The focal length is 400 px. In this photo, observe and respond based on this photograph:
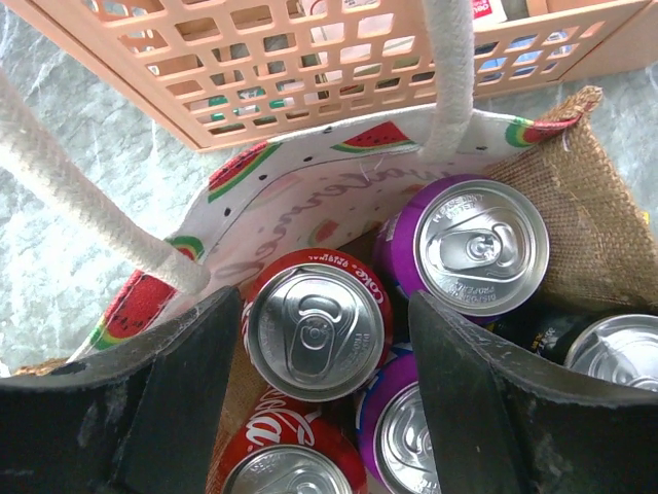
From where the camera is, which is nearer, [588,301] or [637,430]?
[637,430]

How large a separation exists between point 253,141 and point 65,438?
0.817ft

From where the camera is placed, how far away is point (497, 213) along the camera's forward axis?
158 mm

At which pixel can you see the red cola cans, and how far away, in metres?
(317, 331), 0.155 metres

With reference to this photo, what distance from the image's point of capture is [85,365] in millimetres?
73

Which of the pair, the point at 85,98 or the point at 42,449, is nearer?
the point at 42,449

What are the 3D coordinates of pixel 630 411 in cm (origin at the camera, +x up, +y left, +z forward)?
(-1.3, -2.5, 3.2)

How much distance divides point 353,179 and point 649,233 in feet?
0.360

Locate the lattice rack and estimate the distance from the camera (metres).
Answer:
[308,62], 0.198 metres

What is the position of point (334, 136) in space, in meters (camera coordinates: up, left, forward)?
(0.039, -0.002, 0.137)

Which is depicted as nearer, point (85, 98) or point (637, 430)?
point (637, 430)

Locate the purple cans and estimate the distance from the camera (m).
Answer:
(473, 247), 0.157 m

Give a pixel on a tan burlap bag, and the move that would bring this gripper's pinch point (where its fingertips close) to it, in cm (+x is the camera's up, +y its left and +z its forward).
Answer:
[576, 206], offset (3.4, -8.9, -0.4)

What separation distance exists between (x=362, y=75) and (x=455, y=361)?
175 mm

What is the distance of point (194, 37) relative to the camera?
155mm

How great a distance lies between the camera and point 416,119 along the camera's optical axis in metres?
0.132

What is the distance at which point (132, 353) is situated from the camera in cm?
8.1

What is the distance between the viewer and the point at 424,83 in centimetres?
23.6

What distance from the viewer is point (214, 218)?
0.144 metres

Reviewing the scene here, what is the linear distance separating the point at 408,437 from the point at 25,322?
29.1 centimetres

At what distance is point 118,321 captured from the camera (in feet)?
0.426
